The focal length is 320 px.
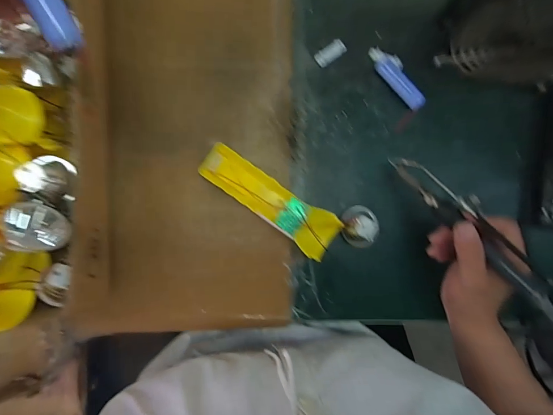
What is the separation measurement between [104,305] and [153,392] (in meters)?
0.106

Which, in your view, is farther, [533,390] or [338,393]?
[533,390]

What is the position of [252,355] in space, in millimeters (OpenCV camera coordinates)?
(-24, 146, 312)

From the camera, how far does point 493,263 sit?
29.9 centimetres

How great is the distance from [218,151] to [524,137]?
13.58 inches

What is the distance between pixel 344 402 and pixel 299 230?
0.161 meters

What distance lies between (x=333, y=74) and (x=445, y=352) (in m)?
0.377

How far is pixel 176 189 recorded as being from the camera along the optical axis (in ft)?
1.165

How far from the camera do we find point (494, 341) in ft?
1.015

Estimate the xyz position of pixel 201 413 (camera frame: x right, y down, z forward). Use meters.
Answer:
(-0.058, 0.158, 0.240)

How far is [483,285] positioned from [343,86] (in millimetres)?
255

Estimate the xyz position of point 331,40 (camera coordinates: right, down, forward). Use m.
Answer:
(0.063, -0.192, 0.369)

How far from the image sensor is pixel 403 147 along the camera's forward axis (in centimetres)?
37.8

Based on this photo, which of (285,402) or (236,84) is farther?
(236,84)

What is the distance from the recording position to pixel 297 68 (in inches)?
14.53

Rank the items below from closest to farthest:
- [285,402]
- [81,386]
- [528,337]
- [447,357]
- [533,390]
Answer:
[285,402] → [533,390] → [528,337] → [447,357] → [81,386]

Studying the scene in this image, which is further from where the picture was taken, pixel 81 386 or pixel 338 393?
pixel 81 386

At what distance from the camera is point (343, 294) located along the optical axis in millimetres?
427

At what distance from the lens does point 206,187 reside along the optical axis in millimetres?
356

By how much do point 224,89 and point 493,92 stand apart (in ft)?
0.996

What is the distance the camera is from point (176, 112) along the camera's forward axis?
14.33 inches

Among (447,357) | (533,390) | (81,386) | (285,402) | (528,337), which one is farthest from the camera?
(81,386)

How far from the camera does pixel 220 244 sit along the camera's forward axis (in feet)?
1.166
